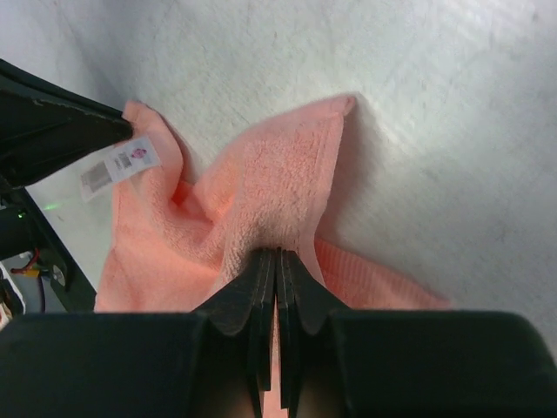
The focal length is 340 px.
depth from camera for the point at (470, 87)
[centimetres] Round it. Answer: 11 cm
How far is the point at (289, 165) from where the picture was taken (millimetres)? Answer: 139 mm
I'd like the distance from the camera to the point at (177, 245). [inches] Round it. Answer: 8 in
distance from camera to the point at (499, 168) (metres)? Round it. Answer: 0.12 m
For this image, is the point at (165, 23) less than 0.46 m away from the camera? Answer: yes
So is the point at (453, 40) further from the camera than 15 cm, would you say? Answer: no
